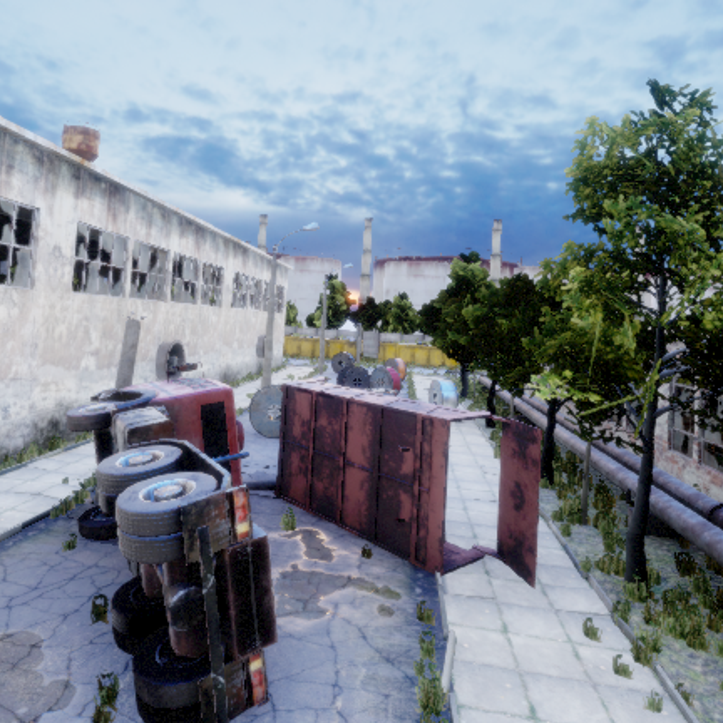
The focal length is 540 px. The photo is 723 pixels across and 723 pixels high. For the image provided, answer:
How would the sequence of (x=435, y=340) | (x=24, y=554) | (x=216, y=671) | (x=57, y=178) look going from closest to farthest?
(x=216, y=671) → (x=24, y=554) → (x=57, y=178) → (x=435, y=340)

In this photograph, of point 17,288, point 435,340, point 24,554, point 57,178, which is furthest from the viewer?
point 435,340

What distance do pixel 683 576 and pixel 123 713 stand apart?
11380mm

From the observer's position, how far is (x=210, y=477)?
23.8 ft

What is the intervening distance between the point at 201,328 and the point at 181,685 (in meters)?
25.9

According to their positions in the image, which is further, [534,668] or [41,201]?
[41,201]

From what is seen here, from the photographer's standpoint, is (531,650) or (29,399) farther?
(29,399)

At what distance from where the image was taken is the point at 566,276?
453 inches

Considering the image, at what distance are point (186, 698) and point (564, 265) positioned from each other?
31.9 ft

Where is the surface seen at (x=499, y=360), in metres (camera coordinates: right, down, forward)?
(4.58, -0.15, 18.78)

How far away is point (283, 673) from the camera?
809 cm

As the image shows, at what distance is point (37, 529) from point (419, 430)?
28.3 feet

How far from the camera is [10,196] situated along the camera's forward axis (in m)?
14.5

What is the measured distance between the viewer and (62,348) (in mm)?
17980

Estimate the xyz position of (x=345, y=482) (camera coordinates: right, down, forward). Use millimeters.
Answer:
(-438, 2828, 13363)

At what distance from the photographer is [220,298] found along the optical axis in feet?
111

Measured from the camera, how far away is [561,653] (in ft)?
31.0

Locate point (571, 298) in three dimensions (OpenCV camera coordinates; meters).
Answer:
(4.56, -1.45, 12.19)

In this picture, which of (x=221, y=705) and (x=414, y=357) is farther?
(x=414, y=357)

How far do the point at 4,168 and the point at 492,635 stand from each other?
16.6 m

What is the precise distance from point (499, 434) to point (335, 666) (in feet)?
66.4

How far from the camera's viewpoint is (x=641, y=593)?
37.4ft

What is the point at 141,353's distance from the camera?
2380 centimetres
